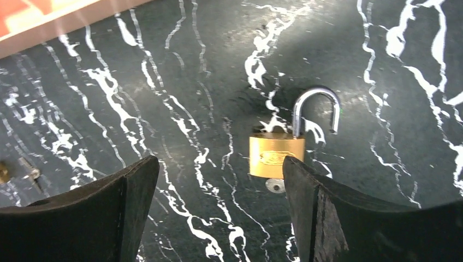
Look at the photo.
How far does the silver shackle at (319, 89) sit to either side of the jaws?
Right: 3.2 inches.
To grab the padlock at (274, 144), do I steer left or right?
Right.
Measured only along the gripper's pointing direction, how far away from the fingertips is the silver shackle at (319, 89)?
About 2.8 inches.
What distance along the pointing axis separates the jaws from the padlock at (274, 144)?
About 1.7 inches.
